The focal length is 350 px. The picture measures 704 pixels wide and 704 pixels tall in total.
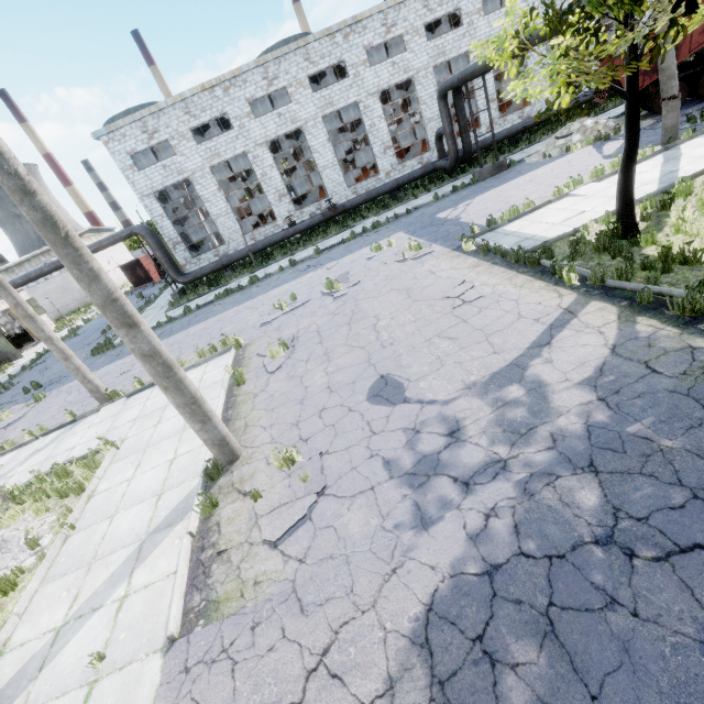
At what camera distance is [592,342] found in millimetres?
5973

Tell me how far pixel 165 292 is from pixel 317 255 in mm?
18093

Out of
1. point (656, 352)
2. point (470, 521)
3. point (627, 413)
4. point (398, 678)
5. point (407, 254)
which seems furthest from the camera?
point (407, 254)

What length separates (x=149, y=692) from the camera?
3.99 metres

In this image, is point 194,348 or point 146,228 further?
point 146,228

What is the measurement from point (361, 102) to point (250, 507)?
29.1 metres

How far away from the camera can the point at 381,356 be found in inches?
322

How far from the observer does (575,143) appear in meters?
18.0

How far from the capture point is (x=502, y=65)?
25.6ft

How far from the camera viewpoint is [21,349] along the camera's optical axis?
3544cm

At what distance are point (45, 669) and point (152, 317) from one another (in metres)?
21.8

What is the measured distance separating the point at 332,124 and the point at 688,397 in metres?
45.9

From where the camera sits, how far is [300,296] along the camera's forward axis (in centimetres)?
1461

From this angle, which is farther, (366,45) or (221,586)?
(366,45)

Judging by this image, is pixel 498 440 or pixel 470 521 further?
pixel 498 440

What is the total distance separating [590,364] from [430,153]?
92.0ft

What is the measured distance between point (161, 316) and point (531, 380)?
74.8ft

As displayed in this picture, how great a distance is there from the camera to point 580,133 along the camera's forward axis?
59.0 ft

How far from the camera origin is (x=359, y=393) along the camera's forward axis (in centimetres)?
730

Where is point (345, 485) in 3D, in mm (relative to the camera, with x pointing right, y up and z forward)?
(-93, -2053, 5406)

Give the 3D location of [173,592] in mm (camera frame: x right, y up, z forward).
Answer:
(-2529, -3401, 4980)

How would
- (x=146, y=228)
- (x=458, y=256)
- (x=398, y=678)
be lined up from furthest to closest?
(x=146, y=228)
(x=458, y=256)
(x=398, y=678)

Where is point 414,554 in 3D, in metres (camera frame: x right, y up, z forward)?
(0.73, -2.40, 4.16)
